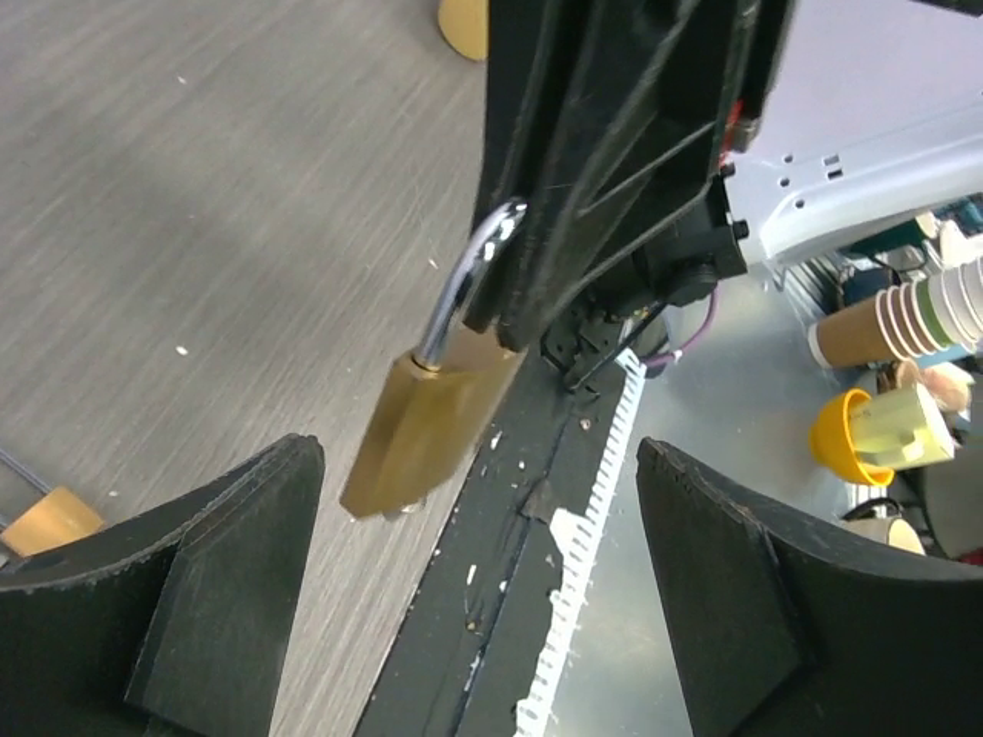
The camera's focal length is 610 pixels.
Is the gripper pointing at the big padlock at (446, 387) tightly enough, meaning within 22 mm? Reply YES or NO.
YES.
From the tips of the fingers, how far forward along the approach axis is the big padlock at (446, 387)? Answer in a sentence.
The along-axis distance from the fingertips to the big padlock at (446, 387) works out to 0.5 in.
